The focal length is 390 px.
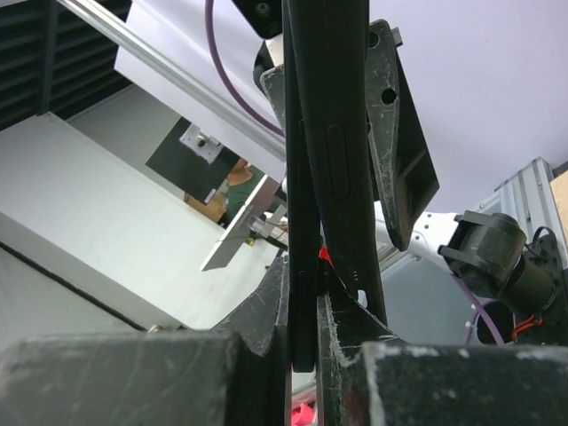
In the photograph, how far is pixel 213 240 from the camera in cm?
311.1

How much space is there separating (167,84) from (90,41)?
101.08 inches

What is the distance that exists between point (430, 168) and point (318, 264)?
0.513 ft

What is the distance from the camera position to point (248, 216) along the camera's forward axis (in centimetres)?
128.4

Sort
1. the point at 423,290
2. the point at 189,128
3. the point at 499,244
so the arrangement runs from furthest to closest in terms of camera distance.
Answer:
the point at 189,128 → the point at 423,290 → the point at 499,244

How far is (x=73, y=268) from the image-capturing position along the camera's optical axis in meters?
2.597

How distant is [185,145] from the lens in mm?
1224

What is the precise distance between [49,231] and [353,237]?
290.4cm

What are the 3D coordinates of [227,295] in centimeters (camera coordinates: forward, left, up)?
(286.9, 41.2, -60.6)

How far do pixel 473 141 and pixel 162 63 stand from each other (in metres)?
0.605

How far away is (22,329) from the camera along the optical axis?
239.3cm

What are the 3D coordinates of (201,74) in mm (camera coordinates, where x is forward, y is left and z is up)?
(903, 188, 320)

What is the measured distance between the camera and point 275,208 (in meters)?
1.321

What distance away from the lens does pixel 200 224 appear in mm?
3139

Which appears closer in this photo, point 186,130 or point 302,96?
point 302,96

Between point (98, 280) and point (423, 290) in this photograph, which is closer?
point (423, 290)

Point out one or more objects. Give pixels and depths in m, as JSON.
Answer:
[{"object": "side button", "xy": [344, 168], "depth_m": 0.078}, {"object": "thin black slab", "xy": [304, 204], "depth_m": 0.087}]

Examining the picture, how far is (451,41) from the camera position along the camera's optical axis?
22.90 inches
